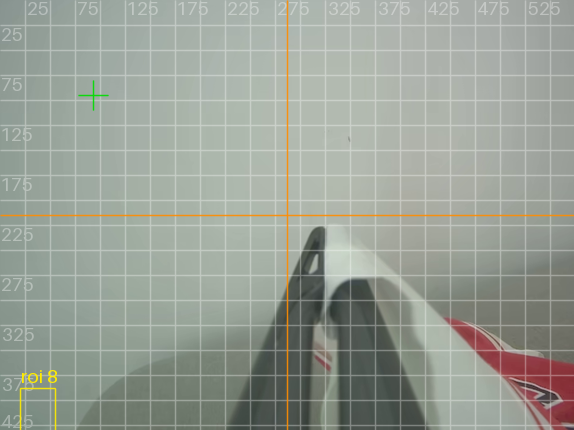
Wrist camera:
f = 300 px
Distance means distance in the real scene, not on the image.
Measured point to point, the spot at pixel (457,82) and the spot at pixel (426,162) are 13.8cm apart.
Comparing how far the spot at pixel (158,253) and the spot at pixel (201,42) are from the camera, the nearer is the spot at pixel (201,42).
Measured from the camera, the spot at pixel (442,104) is 46.6cm away.
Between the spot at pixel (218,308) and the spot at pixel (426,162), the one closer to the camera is the spot at pixel (426,162).
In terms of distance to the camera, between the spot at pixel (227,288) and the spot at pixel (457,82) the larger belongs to the spot at pixel (227,288).
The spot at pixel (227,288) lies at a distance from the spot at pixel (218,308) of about 4.7cm.
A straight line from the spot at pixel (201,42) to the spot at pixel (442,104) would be 38.6cm long.
